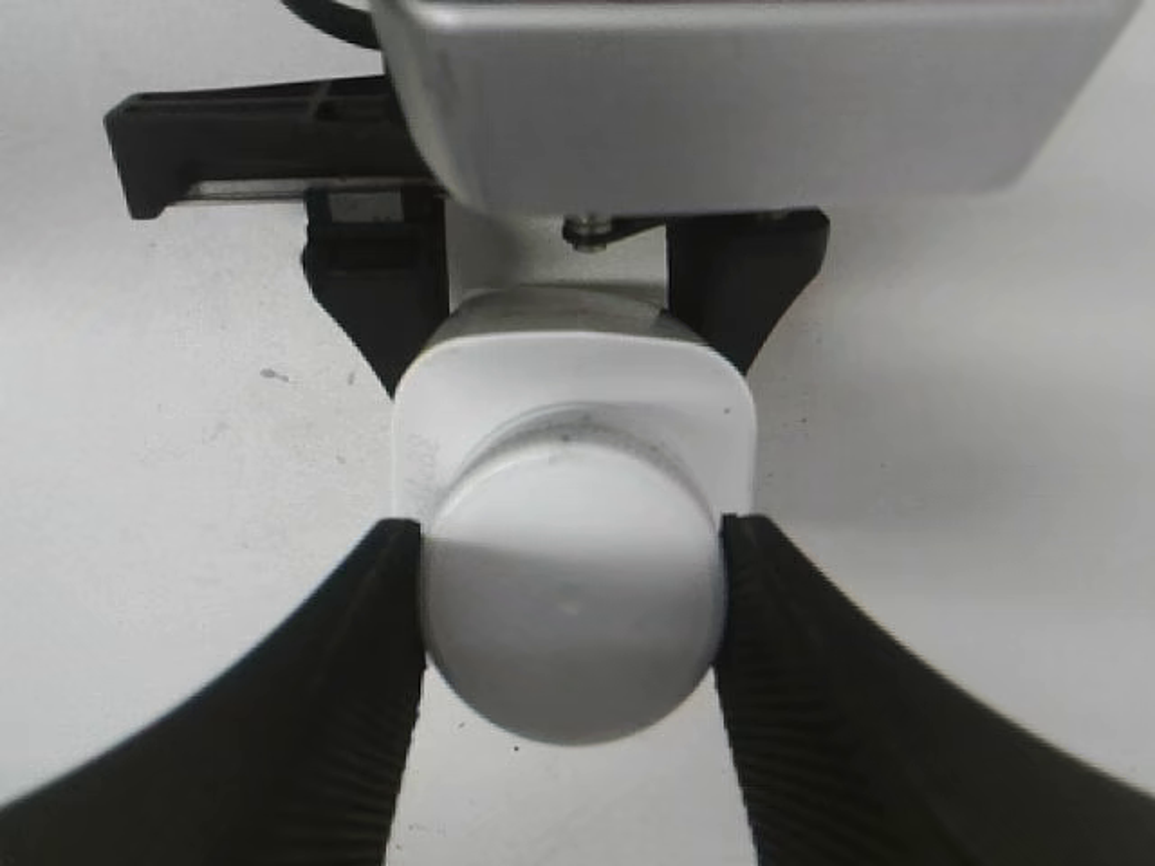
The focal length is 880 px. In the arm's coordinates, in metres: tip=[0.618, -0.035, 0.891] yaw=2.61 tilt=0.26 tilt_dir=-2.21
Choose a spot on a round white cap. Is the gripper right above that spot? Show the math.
Round white cap: at (572, 592)
Where the gripper would land: (573, 585)
Gap right in the picture ≈ 0.000 m
Gap up in the picture ≈ 0.004 m
Picture right, in the arm's axes = (cos(yaw), sin(yaw)) = (cos(2.61), sin(2.61)) = (-0.862, 0.507)
Picture up, in the arm's axes = (-sin(yaw), cos(yaw)) = (-0.507, -0.862)
Move = gap right · picture right + gap up · picture up = 0.000 · (-0.862, 0.507) + 0.004 · (-0.507, -0.862) = (-0.002, -0.003) m
Goal = tip + move = (0.618, -0.035) + (-0.002, -0.003) = (0.616, -0.038) m
Length of the move = √((-0.002)² + (-0.003)²) = 0.004 m
Lined up (within 0.02 m)? 0.004 < 0.02, so yes
